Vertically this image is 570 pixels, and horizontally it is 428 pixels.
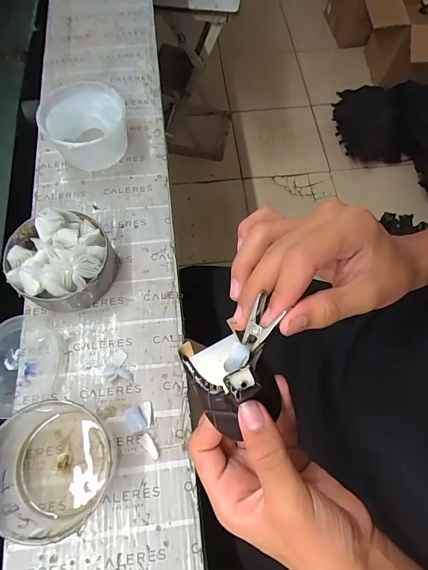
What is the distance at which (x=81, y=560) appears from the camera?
13.73 inches

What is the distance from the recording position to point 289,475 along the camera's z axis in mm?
193

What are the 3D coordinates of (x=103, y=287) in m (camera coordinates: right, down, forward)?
(-0.142, 0.004, 0.449)

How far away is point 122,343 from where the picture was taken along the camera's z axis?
0.428 meters

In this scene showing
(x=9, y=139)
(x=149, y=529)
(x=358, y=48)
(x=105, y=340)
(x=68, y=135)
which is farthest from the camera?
(x=358, y=48)

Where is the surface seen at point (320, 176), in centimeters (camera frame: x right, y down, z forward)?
(48.6, -49.2, 159.9)

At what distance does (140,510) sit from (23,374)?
20.3cm

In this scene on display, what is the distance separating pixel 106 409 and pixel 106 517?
10.5 cm

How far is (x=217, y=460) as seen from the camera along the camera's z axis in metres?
0.227

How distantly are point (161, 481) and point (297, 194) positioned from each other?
4.588 ft

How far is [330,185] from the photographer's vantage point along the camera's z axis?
62.30 inches

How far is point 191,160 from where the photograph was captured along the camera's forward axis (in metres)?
1.653

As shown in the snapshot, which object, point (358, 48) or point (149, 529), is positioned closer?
point (149, 529)

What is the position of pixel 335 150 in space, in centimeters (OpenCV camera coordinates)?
(55.1, -61.5, 160.1)

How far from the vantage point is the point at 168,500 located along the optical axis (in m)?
0.368

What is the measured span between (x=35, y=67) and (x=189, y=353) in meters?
0.638

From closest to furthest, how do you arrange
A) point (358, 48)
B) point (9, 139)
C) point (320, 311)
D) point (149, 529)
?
point (320, 311)
point (149, 529)
point (9, 139)
point (358, 48)

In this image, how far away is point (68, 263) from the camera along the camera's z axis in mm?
394

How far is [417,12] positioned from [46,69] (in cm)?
190.7

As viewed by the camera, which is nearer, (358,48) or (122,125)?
(122,125)

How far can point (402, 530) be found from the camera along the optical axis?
0.872ft

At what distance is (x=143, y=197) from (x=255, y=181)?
46.36 inches

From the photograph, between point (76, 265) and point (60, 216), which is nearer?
point (76, 265)
